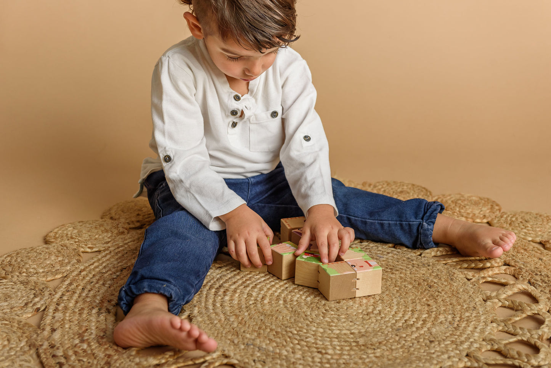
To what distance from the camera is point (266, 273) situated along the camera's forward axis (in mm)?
1053

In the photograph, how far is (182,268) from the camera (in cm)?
90

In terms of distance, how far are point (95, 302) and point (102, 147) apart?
99 cm

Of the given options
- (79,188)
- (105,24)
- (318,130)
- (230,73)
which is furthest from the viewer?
(105,24)

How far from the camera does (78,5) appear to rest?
191cm

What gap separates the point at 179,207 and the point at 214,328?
342mm

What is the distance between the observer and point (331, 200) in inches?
43.9

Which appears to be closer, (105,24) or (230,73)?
(230,73)

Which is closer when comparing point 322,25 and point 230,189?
point 230,189

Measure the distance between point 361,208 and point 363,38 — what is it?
3.46 feet

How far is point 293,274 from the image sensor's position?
1.03 m

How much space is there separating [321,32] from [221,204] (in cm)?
121

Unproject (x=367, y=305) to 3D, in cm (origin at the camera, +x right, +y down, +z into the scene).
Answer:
(17, 22, 93)

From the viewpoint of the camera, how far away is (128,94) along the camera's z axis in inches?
76.2

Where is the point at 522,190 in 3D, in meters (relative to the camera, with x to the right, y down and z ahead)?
(0.77, 0.02, 1.60)

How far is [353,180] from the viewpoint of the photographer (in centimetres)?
170

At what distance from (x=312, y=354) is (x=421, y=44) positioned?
1.58 m

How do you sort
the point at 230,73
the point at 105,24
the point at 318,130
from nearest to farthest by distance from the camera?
the point at 230,73, the point at 318,130, the point at 105,24

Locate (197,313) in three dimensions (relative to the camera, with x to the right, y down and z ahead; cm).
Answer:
(-14, 23, 89)

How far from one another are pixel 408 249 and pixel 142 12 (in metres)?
1.39

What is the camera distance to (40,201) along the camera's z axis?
4.88ft

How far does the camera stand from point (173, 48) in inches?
44.1

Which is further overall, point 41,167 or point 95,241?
point 41,167
